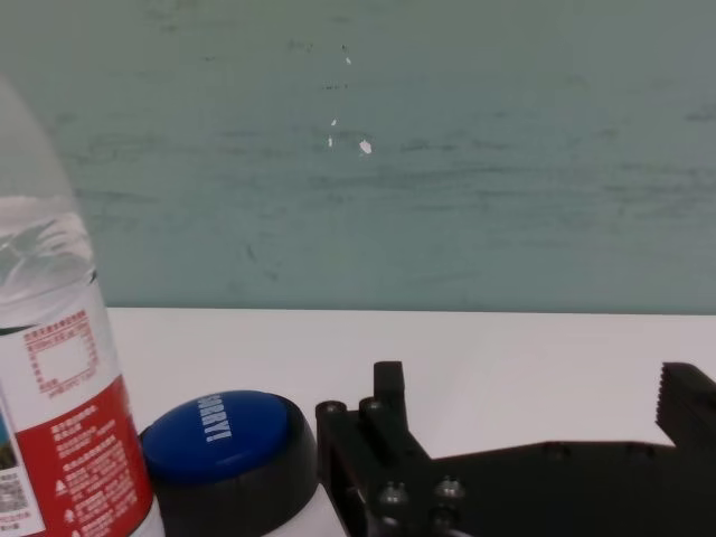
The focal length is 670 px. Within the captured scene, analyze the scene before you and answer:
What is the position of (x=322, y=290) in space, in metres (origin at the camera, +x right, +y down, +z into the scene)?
(-0.036, 0.010, 0.527)

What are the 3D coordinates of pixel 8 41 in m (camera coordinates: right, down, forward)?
(-0.281, -0.184, 0.532)

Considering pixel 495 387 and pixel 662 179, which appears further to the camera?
pixel 662 179

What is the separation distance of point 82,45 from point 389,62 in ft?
0.79

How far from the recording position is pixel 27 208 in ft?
0.67

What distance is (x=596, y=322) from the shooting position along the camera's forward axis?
0.45 m

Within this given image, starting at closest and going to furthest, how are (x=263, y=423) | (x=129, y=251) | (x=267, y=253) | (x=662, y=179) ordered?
1. (x=263, y=423)
2. (x=662, y=179)
3. (x=267, y=253)
4. (x=129, y=251)

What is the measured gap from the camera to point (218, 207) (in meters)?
0.53

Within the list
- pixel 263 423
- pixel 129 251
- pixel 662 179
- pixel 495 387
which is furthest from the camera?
pixel 129 251

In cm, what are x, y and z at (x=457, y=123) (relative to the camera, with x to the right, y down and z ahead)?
(5.9, -10.2, 45.0)

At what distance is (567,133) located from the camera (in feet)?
1.42

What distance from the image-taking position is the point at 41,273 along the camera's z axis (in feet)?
0.67

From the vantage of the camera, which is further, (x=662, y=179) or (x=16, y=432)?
(x=662, y=179)

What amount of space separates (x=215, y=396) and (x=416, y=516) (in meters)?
0.23

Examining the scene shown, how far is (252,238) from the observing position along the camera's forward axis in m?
0.53

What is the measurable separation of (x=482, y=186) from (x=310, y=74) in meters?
0.14

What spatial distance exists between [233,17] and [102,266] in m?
0.25

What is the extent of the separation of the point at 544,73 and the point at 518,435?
225 millimetres

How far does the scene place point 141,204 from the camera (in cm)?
54.9

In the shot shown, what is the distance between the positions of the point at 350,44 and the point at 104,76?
0.20 meters

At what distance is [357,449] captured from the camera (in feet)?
0.42

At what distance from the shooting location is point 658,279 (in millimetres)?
449

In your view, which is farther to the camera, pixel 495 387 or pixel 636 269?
pixel 636 269
